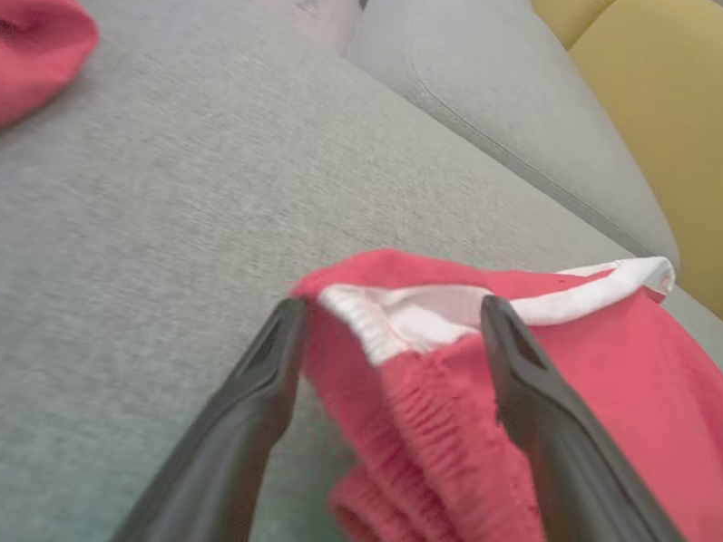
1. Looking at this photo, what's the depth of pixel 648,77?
~99.6 cm.
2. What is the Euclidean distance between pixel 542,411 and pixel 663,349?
~20.7 cm.
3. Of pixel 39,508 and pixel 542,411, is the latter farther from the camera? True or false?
False.
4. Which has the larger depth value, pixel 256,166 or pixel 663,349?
Pixel 663,349.
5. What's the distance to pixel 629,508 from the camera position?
~5.5 cm.
